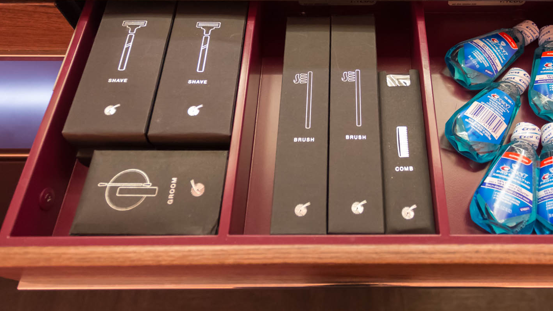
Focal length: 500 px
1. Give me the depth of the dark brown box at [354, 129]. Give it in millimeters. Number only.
412
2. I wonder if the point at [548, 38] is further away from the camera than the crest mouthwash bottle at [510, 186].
yes
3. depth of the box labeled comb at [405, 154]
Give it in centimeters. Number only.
41.3
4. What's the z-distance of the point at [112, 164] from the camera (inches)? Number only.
15.5
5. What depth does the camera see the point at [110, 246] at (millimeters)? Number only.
348
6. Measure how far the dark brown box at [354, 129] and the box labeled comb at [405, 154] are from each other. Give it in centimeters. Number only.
4.7
